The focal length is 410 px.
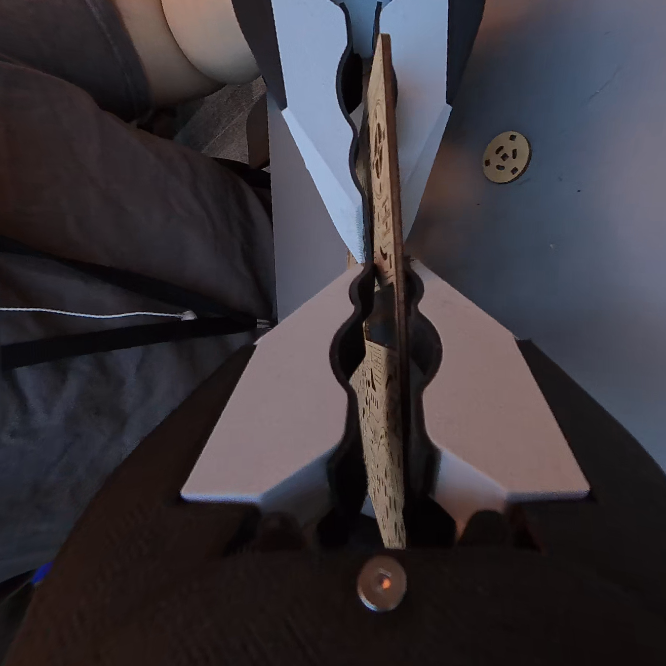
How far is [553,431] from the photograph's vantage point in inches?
2.78

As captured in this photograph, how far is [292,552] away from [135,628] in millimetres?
18

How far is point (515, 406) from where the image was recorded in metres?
0.076

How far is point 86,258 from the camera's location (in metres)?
0.322

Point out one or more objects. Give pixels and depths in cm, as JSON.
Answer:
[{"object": "sheet", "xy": [383, 181], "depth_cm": 12.2}, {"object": "round wooden disc", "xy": [507, 158], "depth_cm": 19.0}]

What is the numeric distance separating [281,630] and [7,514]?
1.057 ft

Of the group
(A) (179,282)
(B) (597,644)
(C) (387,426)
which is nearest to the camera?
(B) (597,644)

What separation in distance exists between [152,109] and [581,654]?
46.2 cm

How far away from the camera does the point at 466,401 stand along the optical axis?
0.258ft

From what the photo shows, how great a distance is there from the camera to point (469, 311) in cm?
10.1

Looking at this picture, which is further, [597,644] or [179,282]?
[179,282]

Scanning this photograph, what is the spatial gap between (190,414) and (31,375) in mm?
278

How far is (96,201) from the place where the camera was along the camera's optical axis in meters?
0.326

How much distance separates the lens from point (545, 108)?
17.5 cm

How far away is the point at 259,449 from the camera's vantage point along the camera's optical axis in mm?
76

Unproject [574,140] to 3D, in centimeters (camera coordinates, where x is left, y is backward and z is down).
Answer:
(-11.1, -16.6, -8.9)

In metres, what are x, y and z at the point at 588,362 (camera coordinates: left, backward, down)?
(-0.115, -0.168, 0.013)
